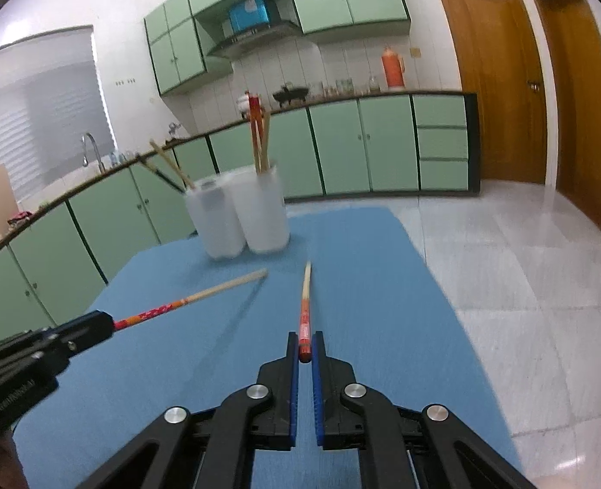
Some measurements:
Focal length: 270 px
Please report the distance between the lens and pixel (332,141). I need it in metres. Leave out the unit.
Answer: 1.83
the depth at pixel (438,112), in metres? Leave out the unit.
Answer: 1.45
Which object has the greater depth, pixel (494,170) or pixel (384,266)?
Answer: pixel (494,170)
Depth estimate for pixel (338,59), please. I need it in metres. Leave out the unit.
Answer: 1.92
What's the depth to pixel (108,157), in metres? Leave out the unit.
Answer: 1.70
